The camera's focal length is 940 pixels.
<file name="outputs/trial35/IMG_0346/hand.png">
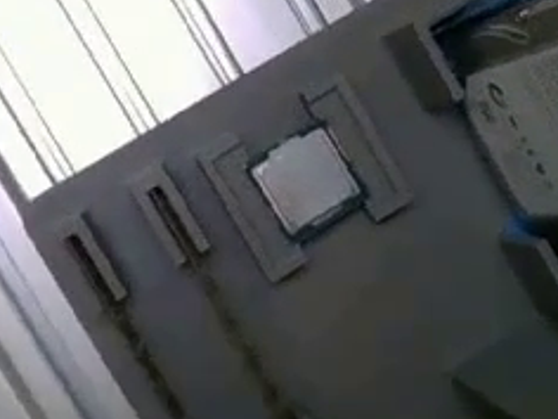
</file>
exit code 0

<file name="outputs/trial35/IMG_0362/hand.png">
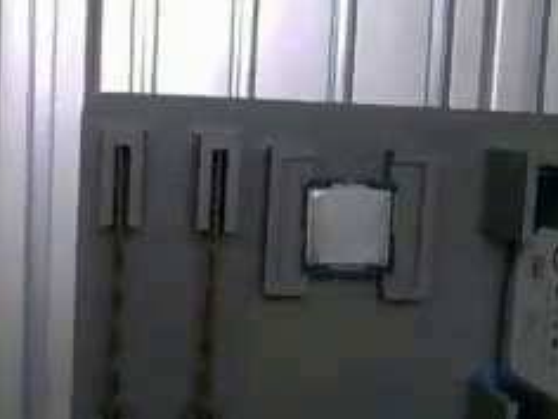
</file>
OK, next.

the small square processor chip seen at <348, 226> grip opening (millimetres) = 33
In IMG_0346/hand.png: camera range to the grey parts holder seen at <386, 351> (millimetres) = 371
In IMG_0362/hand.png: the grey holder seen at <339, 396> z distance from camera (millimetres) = 375
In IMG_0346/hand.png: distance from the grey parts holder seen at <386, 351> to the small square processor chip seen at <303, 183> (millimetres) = 76
